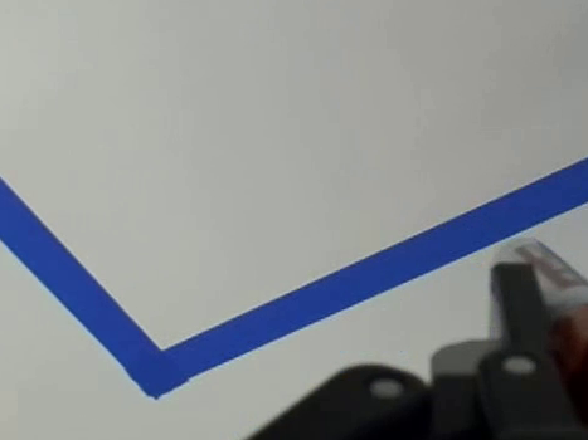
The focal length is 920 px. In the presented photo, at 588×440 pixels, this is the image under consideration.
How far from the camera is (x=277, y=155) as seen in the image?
430 millimetres

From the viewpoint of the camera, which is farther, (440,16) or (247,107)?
(247,107)

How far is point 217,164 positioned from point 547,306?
0.300 m

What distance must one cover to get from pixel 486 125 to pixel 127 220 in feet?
0.580

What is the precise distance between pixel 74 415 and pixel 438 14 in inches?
12.09

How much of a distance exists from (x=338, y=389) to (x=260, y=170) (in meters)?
0.319

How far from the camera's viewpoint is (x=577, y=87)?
0.401 meters

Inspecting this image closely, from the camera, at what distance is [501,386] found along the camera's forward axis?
0.392 feet

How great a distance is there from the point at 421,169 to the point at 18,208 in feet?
0.626

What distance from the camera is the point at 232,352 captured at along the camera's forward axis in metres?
0.504

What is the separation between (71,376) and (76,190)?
123 mm

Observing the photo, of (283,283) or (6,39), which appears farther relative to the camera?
(283,283)

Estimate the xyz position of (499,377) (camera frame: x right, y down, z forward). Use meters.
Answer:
(0.028, 0.021, 0.122)

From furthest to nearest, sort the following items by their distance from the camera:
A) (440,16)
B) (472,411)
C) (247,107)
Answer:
(247,107) > (440,16) > (472,411)

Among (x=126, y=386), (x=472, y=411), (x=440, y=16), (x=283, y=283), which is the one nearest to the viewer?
(x=472, y=411)

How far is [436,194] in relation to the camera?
43.7 centimetres

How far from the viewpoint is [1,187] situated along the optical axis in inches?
17.64

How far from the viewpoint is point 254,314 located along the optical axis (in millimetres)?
487

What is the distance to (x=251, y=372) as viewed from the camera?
512 mm

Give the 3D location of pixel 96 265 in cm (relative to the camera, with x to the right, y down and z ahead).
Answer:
(-9.7, 2.3, 47.3)

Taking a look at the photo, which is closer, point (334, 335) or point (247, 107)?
point (247, 107)

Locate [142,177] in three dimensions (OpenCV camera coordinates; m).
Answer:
(-0.069, -0.020, 0.441)

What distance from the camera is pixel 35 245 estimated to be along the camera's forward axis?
46.7 cm
